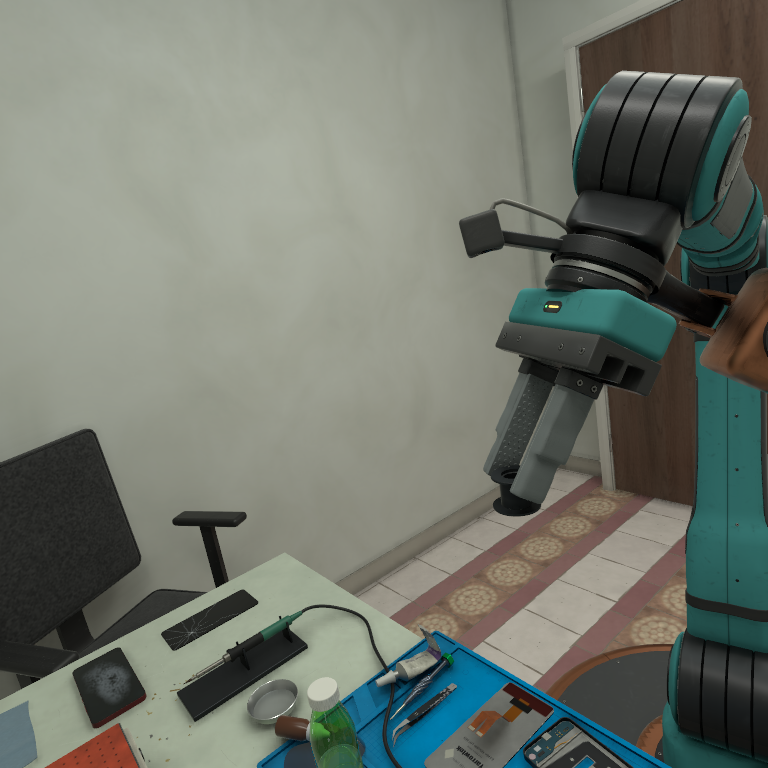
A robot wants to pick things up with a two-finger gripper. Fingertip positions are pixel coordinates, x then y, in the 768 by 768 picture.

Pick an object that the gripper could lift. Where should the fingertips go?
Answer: [[466, 758], [506, 711]]

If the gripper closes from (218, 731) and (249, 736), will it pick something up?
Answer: No

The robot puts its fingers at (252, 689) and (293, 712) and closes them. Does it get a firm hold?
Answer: No

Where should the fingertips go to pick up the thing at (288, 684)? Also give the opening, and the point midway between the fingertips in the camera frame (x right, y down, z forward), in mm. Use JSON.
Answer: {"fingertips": [[242, 714], [300, 685]], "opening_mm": 84, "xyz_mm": [-156, 439, 759]}

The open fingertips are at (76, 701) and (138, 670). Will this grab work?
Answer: Yes

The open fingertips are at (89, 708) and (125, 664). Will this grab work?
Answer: No

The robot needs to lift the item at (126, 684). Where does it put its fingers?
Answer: [[76, 703], [138, 669]]

